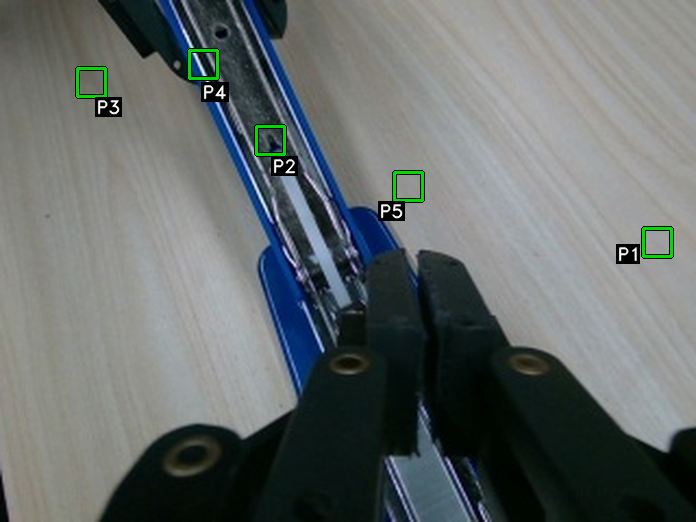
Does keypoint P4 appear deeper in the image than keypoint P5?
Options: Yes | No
No

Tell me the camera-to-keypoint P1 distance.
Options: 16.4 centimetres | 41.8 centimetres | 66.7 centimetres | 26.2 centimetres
16.4 centimetres

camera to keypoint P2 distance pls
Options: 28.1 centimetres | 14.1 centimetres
14.1 centimetres

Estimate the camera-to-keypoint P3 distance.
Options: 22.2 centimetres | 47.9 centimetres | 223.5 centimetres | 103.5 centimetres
22.2 centimetres

